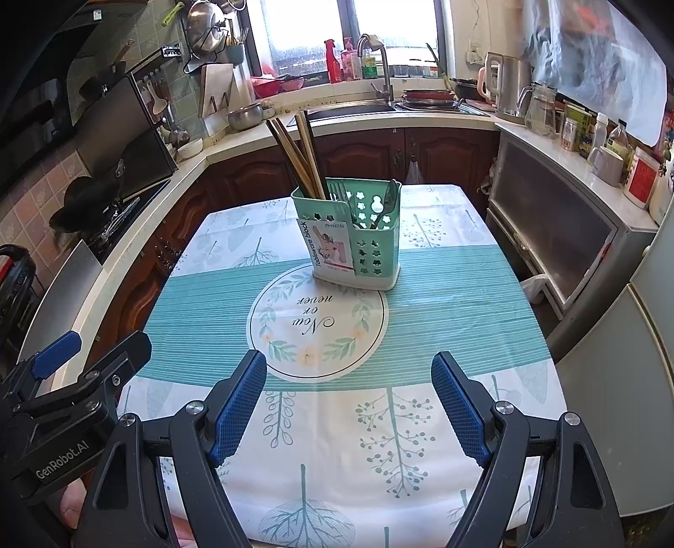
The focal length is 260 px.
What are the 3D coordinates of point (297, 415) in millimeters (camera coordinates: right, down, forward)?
(-54, 139, 259)

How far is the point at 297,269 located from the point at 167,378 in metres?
0.272

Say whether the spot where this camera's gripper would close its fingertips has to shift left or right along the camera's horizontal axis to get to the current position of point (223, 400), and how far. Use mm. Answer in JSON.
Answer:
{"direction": "left", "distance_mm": 46}

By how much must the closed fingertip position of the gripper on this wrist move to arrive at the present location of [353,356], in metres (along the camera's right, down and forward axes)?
(0.008, 0.042, 0.171)

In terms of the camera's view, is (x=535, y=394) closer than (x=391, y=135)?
Yes

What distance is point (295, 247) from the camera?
0.449 metres

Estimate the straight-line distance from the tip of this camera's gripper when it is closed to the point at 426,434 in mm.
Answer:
172

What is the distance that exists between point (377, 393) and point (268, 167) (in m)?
0.896

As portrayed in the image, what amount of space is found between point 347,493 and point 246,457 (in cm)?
11.7

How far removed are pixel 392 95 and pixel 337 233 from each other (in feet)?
3.918

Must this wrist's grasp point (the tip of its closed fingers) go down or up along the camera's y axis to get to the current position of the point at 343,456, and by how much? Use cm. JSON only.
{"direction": "down", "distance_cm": 13.4}

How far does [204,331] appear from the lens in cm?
34.7

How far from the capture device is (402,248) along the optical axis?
41.4 centimetres

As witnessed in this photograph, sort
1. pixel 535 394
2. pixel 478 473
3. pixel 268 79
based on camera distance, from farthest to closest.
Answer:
pixel 268 79 → pixel 535 394 → pixel 478 473

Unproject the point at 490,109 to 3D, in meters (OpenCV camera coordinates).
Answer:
(0.653, -0.814, 0.809)

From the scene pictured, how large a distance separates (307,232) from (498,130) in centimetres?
96.2

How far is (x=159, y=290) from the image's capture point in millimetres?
518

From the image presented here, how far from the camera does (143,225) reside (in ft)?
1.478

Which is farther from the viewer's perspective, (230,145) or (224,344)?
(230,145)

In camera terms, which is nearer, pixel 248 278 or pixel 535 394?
pixel 535 394

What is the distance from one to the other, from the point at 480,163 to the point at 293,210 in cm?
85.4

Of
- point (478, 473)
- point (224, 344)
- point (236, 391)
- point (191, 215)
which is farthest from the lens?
point (191, 215)

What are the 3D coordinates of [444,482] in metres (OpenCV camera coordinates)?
(0.099, 0.192, 0.192)

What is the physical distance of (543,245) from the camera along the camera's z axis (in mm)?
640

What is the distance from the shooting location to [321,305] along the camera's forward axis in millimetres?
356

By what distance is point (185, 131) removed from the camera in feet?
2.709

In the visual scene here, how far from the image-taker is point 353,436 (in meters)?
0.238
